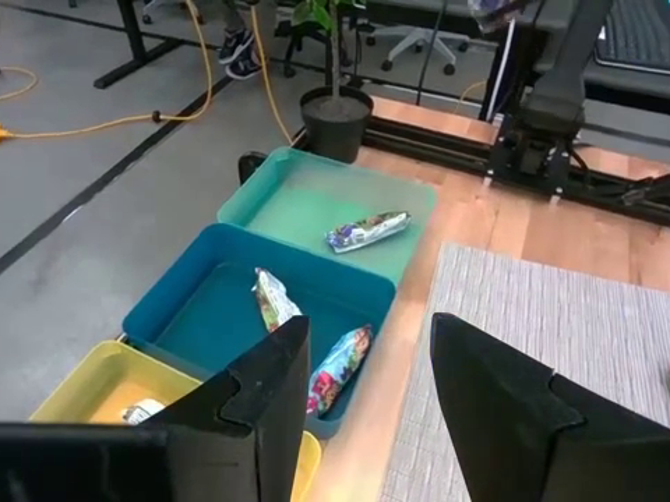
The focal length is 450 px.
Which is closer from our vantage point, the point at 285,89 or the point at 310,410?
the point at 310,410

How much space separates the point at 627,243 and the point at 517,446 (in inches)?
28.88

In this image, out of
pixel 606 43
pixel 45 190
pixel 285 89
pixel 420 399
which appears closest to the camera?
pixel 420 399

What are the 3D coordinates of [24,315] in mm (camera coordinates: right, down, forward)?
(-1114, 232, 1556)

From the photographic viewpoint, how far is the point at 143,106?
2.60 m

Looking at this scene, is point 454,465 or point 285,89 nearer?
point 454,465

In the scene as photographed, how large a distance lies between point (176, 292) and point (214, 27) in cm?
343.6

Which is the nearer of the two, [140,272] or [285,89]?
[140,272]

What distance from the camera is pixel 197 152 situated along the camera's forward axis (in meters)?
2.29

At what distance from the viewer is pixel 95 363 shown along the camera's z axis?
0.45 m

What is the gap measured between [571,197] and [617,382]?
325 mm

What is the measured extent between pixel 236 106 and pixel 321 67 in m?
0.72

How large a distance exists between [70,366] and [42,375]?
0.281 feet

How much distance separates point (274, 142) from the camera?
237.3 cm

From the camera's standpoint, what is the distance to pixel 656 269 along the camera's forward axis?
64.6 centimetres

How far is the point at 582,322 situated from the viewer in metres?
0.57

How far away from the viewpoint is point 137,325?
48.7cm

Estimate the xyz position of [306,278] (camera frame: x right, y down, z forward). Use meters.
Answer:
(-0.037, 0.035, 0.575)

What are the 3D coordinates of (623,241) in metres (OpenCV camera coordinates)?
(0.425, -0.013, 0.681)

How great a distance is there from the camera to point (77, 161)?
7.237ft

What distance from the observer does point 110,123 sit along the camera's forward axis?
2.45m

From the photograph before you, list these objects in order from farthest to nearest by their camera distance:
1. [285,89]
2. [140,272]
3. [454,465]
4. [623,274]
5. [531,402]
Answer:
1. [285,89]
2. [140,272]
3. [623,274]
4. [454,465]
5. [531,402]

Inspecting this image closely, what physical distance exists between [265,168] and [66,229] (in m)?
1.58
